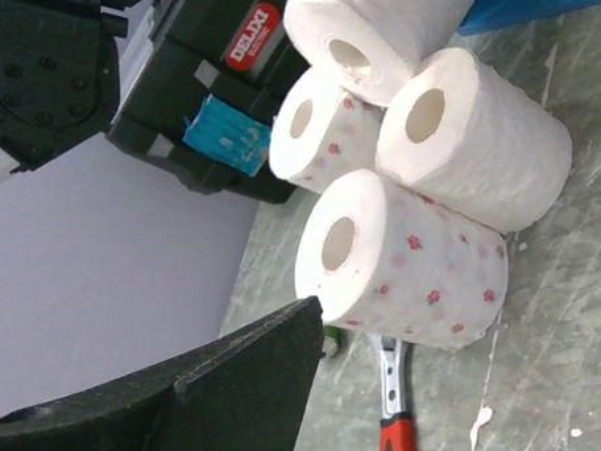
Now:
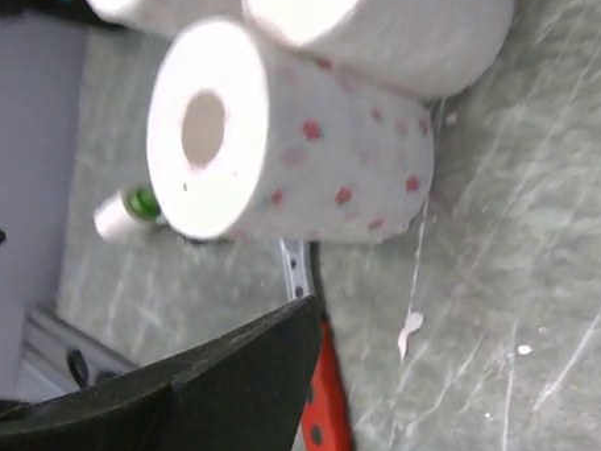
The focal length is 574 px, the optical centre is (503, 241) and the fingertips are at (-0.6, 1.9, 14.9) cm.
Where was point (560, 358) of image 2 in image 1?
out of view
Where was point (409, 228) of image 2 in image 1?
[485, 335]
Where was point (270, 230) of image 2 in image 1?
[376, 318]
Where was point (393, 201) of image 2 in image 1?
[473, 307]
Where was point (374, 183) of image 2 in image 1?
[458, 290]
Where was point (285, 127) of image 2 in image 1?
[396, 237]
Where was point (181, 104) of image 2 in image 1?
[325, 229]
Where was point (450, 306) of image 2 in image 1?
[515, 399]
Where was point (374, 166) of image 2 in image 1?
[459, 276]
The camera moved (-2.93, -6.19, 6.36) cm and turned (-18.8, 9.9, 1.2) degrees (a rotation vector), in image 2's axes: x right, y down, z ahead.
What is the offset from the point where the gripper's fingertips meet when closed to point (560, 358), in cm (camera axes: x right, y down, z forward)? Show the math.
Match in image 1: out of view, so can't triangulate
Depth ≈ 30.2 cm
Right of the camera = (x − centre x) × depth / focal length = (560 − 503) × 30.2 / 574 = 3.0 cm
Down from the camera = (y − centre y) × depth / focal length = (358 − 241) × 30.2 / 574 = 6.2 cm
Offset = (right, down, depth) − fingertips = (3.0, 6.2, 30.2) − (-0.6, 1.9, 14.9) = (3.6, 4.3, 15.3) cm
Would closing now pinch that exact spot? no
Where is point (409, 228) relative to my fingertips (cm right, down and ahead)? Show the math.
Match in image 1: (485, 335)
Lens distortion: small
Without the rotation = (485, 335) rotated by (18.8, -9.9, -1.2) degrees = (383, 146)
Parallax in y = 146 − 228 = -82 px
Pixels from centre = 146 − 241 = -95 px
Depth = (focal length × move down − pixels from centre × move ahead) / parallax = (574 × (-6.19) − (-95) × 6.36) / (-82) = (-3553.06 − (-604.2)) / (-82) = -2948.86 / (-82) = 36.0 cm
Right of the camera = (x − centre x) × depth / focal length = (409 − 503) × 36.0 / 574 = -5.9 cm
Down from the camera = (y − centre y) × depth / focal length = (228 − 241) × 36.0 / 574 = -0.8 cm
Offset = (right, down, depth) − fingertips = (-5.9, -0.8, 36.0) − (-0.6, 1.9, 14.9) = (-5.3, -2.7, 21.1) cm
Would closing now pinch that exact spot? no
